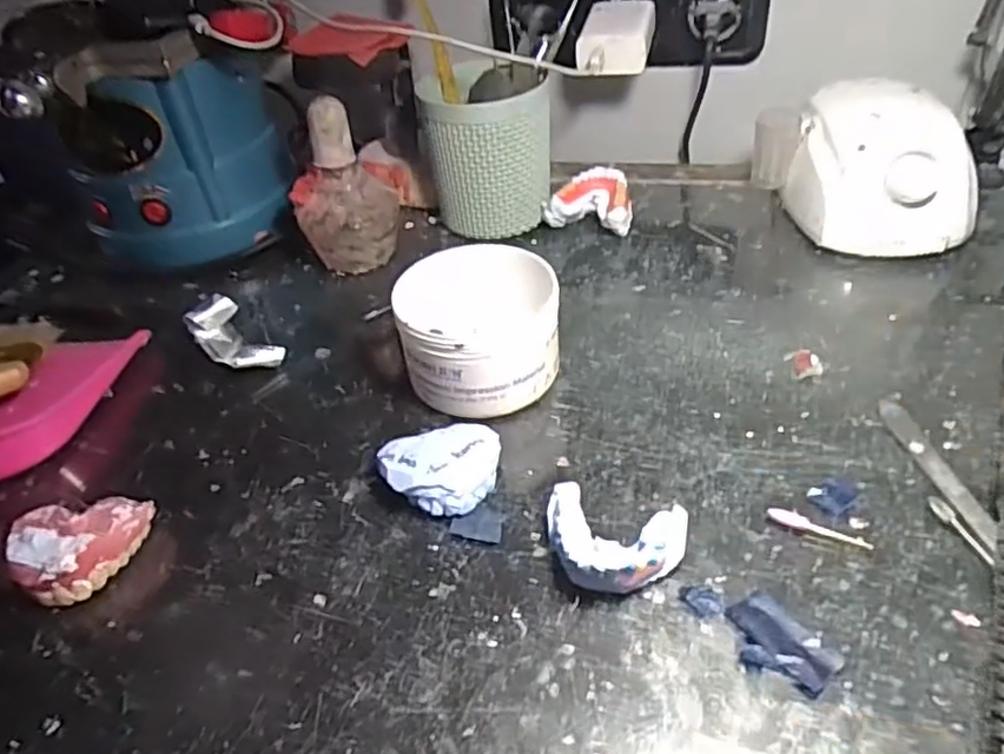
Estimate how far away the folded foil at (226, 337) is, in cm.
47.2
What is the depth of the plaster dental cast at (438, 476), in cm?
36.6
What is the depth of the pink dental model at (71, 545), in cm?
35.1
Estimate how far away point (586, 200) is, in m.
0.55
